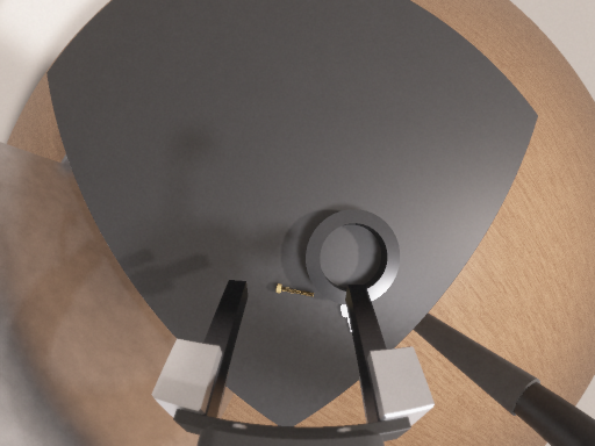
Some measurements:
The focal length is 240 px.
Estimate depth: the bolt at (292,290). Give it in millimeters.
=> approx. 267 mm
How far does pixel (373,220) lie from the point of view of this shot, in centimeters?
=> approx. 25.1 cm
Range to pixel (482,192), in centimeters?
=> approx. 26.8 cm
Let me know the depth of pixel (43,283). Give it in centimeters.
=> approx. 34.1 cm
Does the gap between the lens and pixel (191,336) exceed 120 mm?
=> yes
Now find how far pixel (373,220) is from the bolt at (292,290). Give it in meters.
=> approx. 0.123 m
